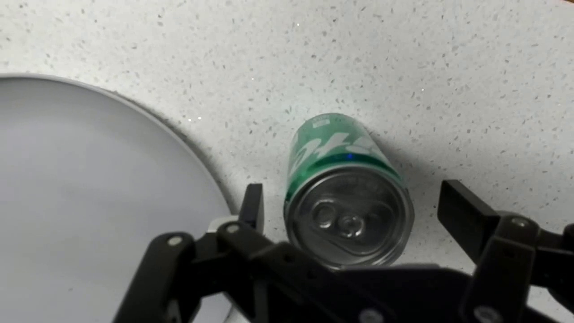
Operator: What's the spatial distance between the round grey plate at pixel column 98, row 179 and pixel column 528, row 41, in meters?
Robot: Just about 0.311 m.
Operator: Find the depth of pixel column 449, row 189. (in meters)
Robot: 0.152 m, roughly.
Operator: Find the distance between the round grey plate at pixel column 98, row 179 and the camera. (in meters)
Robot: About 0.241 m.
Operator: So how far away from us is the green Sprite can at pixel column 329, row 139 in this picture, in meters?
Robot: Its depth is about 0.163 m.
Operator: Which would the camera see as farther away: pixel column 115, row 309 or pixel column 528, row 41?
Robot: Pixel column 115, row 309 lies farther out.
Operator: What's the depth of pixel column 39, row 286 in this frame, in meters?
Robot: I'd say 0.271 m.
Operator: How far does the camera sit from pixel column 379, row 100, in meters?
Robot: Pixel column 379, row 100 sits about 0.225 m away.
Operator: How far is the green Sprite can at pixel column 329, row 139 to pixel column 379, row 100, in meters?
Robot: My estimate is 0.081 m.
